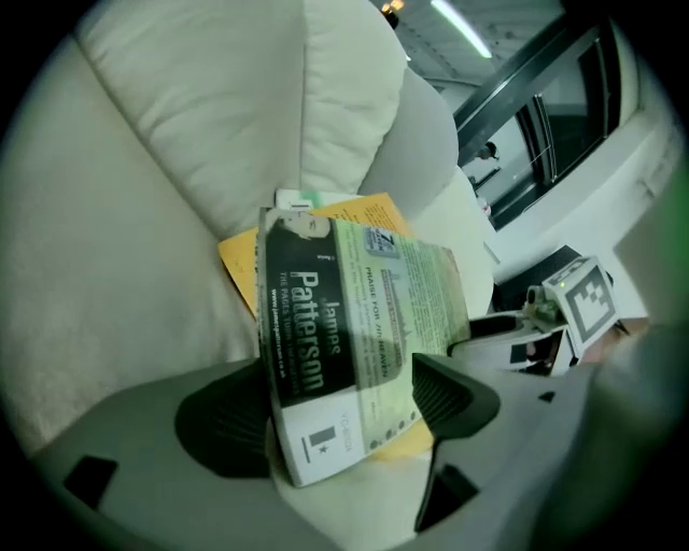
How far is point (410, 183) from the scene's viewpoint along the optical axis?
0.278 metres

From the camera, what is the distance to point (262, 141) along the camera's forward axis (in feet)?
0.332

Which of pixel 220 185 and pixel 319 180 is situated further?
pixel 319 180

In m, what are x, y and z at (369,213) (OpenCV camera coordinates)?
(0.034, -0.081, 0.195)

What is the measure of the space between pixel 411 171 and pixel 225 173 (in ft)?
0.997

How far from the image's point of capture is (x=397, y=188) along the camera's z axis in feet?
0.919

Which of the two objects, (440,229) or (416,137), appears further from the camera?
(440,229)

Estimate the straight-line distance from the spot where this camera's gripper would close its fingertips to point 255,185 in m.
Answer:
0.158

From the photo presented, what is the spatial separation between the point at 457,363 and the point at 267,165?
0.694 ft

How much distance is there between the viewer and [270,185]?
14.0 cm

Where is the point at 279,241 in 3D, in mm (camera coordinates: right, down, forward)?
(-42, -24, 102)

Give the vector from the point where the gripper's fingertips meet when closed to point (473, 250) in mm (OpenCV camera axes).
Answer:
(310, -121, 222)

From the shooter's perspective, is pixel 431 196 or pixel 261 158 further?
pixel 431 196

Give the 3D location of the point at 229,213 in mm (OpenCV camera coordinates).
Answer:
(-93, -53, 113)

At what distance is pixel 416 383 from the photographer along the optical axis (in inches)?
3.87

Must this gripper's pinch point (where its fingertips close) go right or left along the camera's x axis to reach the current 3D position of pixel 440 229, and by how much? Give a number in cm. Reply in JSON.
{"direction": "right", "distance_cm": 21.2}

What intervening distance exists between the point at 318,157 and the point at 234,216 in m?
0.134

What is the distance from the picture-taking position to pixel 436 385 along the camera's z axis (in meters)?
0.076

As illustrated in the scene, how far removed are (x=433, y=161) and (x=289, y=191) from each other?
297 mm

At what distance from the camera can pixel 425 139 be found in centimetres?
23.2

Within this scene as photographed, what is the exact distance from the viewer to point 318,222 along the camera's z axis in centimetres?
11.5

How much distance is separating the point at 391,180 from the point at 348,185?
96 millimetres

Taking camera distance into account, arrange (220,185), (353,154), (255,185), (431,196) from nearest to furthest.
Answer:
1. (220,185)
2. (255,185)
3. (353,154)
4. (431,196)

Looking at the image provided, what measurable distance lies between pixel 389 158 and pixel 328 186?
0.129 m

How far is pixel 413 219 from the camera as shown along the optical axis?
342mm

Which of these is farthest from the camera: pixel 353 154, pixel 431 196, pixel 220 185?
pixel 431 196

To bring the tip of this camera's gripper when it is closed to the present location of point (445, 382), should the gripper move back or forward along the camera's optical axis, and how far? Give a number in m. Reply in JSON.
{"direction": "back", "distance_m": 0.041}
